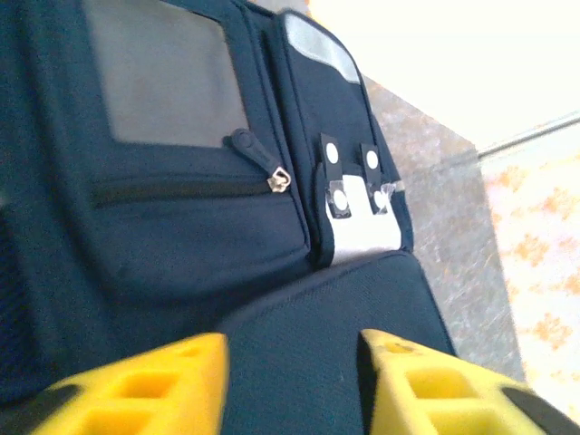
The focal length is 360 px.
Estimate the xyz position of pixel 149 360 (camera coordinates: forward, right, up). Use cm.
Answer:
(7.6, -2.9, -3.0)

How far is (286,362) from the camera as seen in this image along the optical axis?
17.6cm

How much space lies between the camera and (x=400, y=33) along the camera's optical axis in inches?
16.68

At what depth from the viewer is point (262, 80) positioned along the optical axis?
224mm

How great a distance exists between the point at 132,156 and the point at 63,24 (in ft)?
0.201

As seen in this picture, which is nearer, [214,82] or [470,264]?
[214,82]

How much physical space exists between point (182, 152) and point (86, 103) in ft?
0.146

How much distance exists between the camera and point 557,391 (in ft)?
1.893

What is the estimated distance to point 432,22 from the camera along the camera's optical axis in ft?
1.343

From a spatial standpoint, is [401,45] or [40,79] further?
[401,45]

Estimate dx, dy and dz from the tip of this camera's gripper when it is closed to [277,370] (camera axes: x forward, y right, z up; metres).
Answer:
(0.078, -0.005, -0.039)

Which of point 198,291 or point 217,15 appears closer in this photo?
point 198,291

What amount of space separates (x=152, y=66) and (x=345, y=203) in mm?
147

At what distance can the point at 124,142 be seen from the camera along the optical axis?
157 mm

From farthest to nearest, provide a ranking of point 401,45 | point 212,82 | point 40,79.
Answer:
1. point 401,45
2. point 212,82
3. point 40,79

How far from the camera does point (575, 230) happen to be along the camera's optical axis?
1.948 feet

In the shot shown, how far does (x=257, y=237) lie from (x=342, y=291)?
62 mm

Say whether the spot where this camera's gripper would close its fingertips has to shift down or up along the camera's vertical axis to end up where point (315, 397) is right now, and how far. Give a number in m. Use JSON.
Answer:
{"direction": "down", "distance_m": 0.058}

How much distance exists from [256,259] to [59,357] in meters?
0.092

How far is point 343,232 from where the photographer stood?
235mm

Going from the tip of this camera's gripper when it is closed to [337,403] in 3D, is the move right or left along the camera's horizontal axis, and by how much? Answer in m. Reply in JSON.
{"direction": "right", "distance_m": 0.027}

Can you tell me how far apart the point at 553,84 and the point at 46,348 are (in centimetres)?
67.7

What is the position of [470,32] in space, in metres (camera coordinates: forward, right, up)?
(0.425, 0.223, 0.224)

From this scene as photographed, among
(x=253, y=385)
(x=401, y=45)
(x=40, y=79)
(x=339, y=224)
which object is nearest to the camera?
(x=40, y=79)

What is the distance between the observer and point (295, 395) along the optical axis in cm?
17.6

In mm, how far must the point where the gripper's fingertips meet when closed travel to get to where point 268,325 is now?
82

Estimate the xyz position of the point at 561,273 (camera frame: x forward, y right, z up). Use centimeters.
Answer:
(60.0, 46.9, -9.3)
